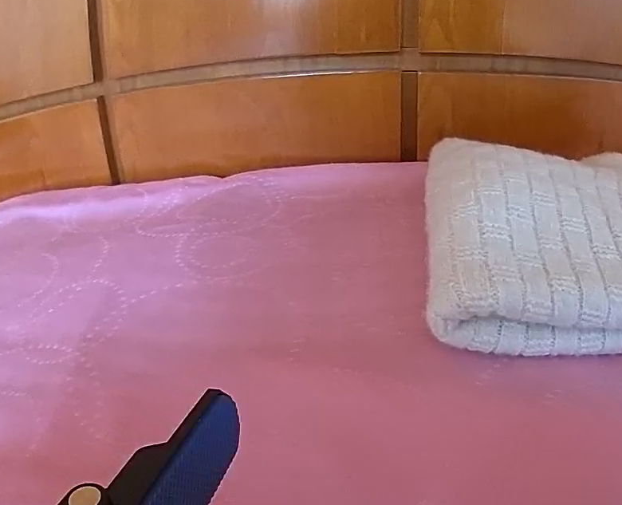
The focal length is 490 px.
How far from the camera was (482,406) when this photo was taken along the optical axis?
238 millimetres

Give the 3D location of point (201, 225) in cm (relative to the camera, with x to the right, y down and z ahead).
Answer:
(-10.5, -2.5, 46.3)

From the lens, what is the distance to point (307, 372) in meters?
0.280

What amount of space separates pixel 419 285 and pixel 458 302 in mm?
91

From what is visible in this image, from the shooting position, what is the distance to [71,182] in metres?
0.634

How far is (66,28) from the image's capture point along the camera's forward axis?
529 mm

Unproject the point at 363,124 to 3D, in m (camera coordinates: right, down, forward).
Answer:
(0.056, -0.145, 0.546)

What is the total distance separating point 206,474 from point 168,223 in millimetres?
407

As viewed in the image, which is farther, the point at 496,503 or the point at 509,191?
the point at 509,191

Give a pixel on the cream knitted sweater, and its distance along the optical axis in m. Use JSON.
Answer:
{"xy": [588, 250], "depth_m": 0.259}

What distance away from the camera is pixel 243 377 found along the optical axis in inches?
11.18

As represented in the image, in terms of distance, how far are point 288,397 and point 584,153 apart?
0.466 metres

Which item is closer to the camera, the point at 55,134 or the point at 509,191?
the point at 509,191

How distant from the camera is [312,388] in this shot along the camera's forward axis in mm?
268

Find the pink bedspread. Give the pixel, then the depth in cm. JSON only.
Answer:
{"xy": [202, 325], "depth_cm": 33.4}

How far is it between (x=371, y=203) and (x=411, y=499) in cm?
32.0

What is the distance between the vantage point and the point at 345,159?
570 millimetres

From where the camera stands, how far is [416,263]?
37.1 cm

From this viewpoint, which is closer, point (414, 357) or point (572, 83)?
point (414, 357)
